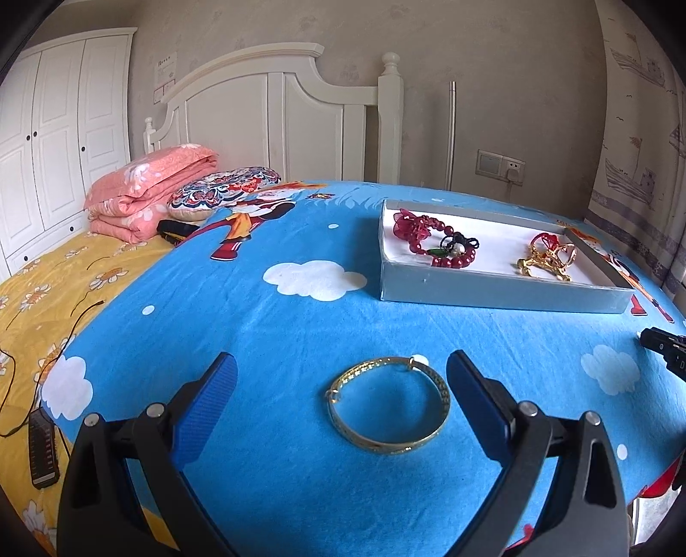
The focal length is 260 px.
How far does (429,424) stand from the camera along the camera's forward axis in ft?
0.373

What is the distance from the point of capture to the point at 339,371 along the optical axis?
0.475 ft

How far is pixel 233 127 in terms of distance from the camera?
3.141 feet

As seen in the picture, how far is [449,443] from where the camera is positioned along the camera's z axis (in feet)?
0.339

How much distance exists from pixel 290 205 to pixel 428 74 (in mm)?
726

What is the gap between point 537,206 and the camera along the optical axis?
720 millimetres

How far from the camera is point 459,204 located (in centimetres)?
44.4

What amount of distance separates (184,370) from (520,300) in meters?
0.250

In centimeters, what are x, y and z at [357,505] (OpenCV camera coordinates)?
(0.6, 9.3, 8.1)

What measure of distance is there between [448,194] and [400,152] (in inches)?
15.62

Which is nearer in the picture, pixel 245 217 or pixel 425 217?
pixel 425 217

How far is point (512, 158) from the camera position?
0.685 meters

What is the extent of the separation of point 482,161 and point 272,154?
79.7cm

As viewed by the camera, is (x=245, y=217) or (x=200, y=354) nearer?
(x=200, y=354)

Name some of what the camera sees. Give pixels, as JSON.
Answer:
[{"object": "textured gold bangle", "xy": [388, 405]}]

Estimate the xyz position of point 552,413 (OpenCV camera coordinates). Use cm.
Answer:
(12.4, 7.7, 10.4)

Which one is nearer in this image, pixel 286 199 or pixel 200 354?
pixel 200 354

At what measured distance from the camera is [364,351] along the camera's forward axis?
158mm
